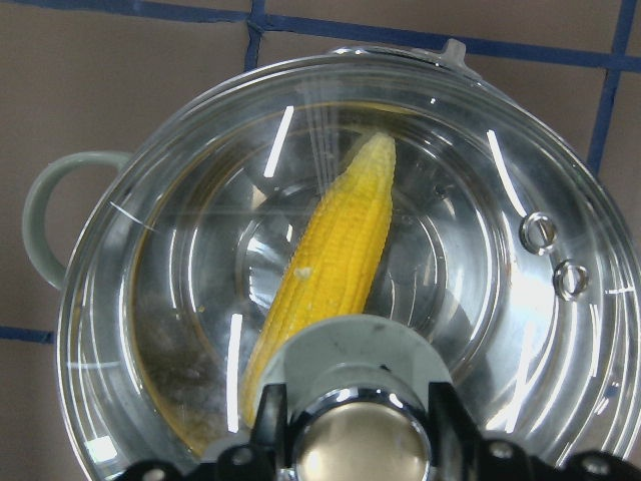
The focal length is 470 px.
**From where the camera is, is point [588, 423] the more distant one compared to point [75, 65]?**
no

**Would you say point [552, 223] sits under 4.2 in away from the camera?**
no

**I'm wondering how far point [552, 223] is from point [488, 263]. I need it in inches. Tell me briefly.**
Looks like 2.7 in.

